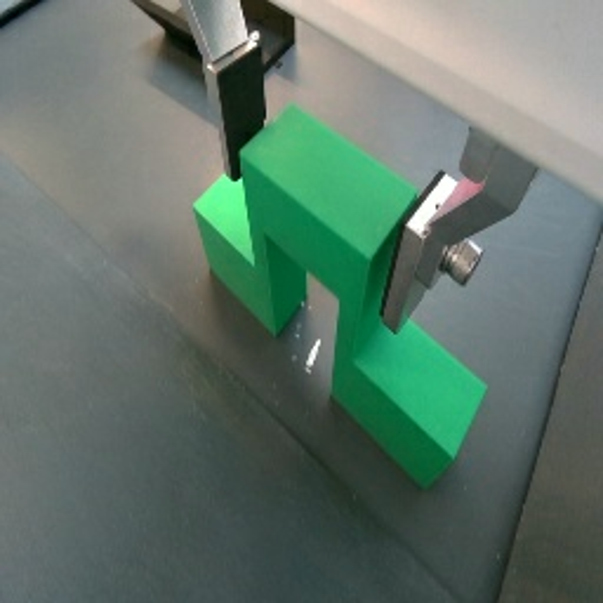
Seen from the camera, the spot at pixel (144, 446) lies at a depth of 5.5 in.
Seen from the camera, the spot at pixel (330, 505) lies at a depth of 6.2 in.
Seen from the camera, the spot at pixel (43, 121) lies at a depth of 12.4 in.
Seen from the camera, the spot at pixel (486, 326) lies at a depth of 8.6 in.
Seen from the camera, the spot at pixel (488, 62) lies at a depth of 2.4 in.
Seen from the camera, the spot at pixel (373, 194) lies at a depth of 5.1 in.
